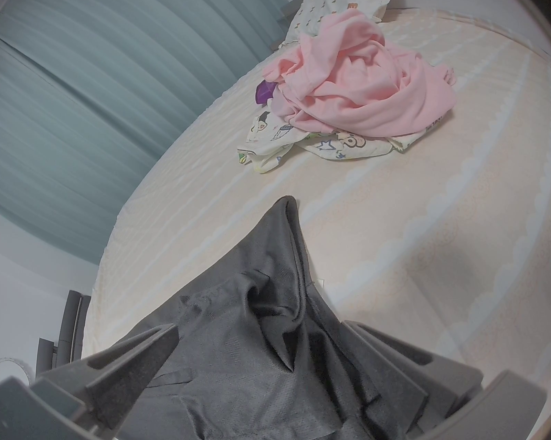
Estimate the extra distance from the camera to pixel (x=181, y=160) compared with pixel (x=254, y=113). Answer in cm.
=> 18.4
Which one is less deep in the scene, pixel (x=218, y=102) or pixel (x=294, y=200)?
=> pixel (x=294, y=200)
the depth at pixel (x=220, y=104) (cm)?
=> 74.8
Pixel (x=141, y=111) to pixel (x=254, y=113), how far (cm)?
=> 122.7
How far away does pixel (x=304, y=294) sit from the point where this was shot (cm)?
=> 13.0
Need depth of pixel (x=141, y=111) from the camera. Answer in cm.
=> 100.3
